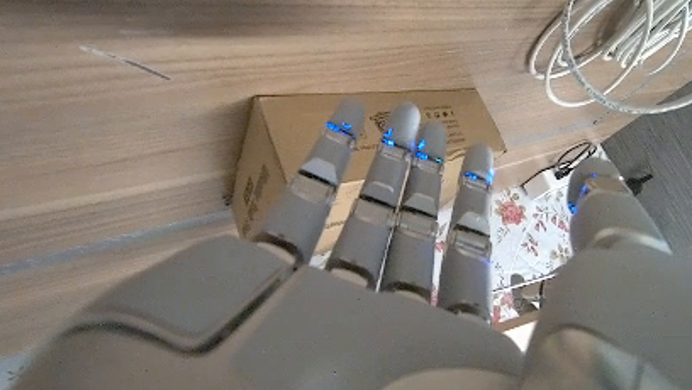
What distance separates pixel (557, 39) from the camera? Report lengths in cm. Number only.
31.5
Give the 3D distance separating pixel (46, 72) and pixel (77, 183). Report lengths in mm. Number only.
95
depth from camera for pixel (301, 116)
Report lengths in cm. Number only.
26.0
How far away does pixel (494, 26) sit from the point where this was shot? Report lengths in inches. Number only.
10.6
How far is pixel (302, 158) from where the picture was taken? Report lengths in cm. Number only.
24.6
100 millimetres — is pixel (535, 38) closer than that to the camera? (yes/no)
No
